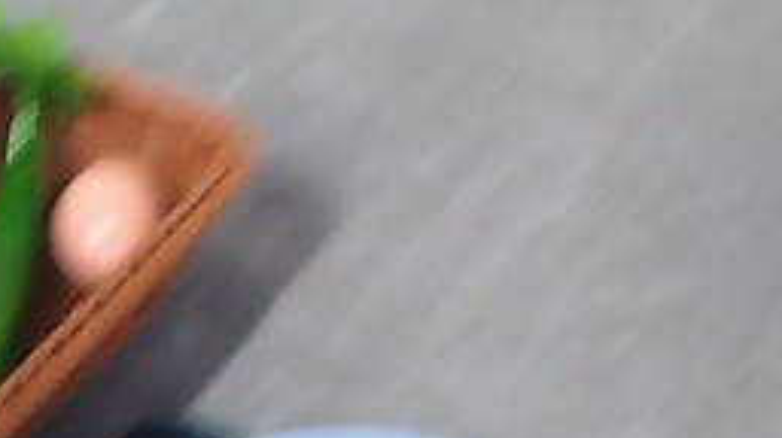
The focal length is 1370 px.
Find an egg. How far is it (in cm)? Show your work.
Pixel: (101, 214)
Edges: (57, 263), (150, 170)
Apparent size = √((150 - 57)² + (263 - 170)²) = 132 px
Real size ≈ 5.3 cm
Depth = focal length · real size / apparent size = 1370 · 5.3 / 132 = 55.0 cm
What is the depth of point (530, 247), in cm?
60.2
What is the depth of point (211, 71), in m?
0.696
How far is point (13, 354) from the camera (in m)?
0.511
